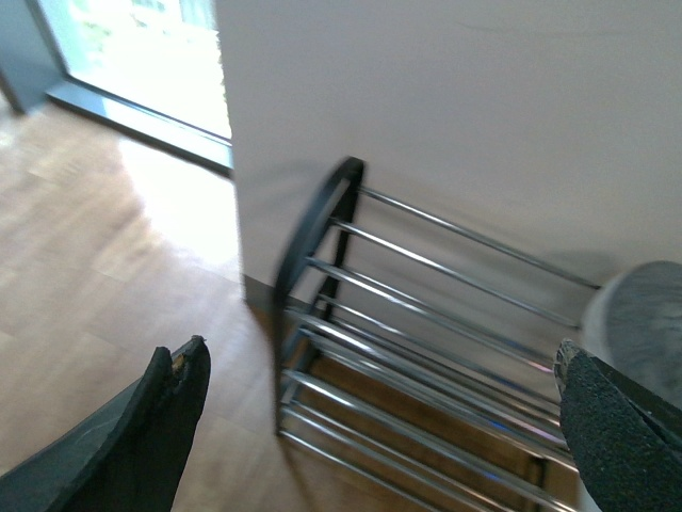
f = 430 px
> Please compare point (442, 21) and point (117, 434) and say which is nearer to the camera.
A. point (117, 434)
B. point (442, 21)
A.
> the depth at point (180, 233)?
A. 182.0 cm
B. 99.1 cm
B.
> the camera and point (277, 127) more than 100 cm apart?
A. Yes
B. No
B.
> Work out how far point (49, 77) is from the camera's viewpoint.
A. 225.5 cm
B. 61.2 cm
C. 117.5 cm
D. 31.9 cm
C.
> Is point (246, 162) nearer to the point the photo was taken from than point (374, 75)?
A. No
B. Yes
A.
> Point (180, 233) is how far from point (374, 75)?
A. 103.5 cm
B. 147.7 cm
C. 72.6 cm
C.
